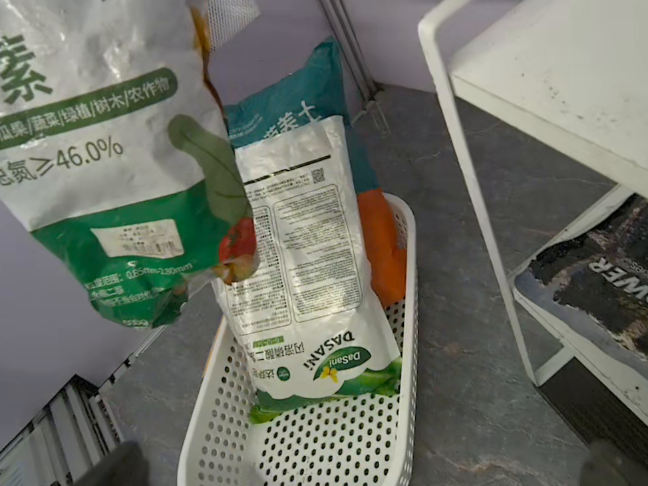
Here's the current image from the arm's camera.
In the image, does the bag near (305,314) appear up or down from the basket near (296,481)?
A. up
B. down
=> A. up
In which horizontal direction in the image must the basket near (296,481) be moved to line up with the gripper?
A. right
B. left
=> A. right
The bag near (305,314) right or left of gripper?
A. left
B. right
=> A. left
